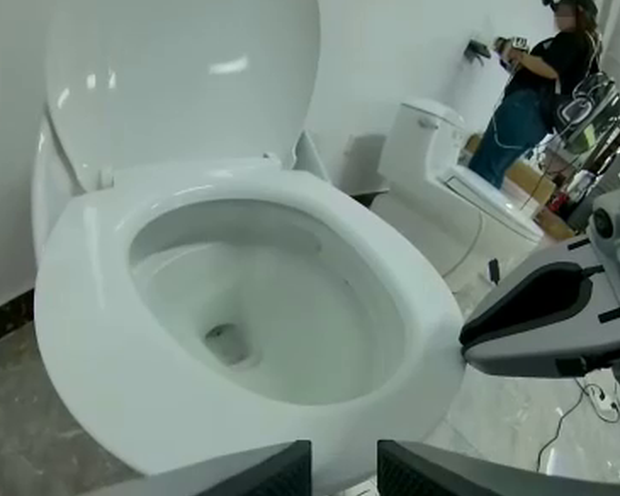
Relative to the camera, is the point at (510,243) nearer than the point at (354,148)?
Yes
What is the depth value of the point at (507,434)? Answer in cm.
54 centimeters
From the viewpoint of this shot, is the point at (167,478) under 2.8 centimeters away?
No
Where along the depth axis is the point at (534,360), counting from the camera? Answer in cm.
9 centimeters
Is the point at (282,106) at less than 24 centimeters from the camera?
No
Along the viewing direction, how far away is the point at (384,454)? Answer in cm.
8 centimeters
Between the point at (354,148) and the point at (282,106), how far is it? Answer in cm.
83 centimeters
